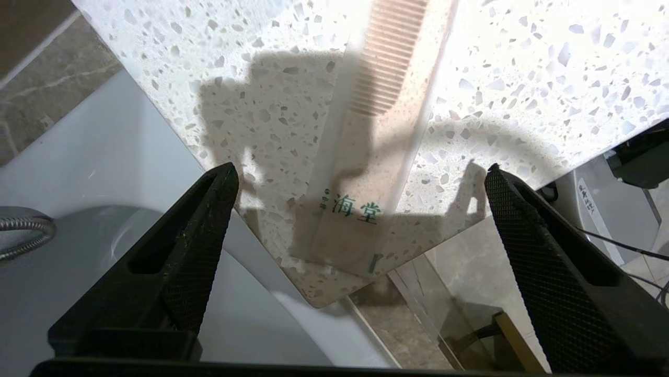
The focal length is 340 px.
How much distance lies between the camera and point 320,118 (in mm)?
133

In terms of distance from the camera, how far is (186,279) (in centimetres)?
8.2

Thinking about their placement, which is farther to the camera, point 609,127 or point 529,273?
point 609,127

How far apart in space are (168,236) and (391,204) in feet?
0.28

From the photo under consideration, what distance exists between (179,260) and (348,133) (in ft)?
0.26

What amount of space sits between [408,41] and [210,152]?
0.292 ft

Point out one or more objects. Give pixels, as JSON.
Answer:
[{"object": "clear-wrapped comb packet", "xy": [366, 157]}]

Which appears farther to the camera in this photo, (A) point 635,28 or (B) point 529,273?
(A) point 635,28

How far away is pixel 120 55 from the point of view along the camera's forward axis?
0.421 ft

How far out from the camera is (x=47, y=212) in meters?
0.40

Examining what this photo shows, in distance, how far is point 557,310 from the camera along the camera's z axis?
8.1 centimetres

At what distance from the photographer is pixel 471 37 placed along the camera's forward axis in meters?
0.12

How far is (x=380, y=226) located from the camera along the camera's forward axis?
14.5 centimetres

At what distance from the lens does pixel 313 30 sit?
12.3 centimetres

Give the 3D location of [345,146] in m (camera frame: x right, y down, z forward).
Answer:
(0.004, -0.018, 0.135)

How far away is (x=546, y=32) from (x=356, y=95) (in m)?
0.07

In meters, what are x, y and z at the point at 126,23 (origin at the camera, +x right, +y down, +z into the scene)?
(-0.078, -0.063, 0.124)

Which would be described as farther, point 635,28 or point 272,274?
point 272,274
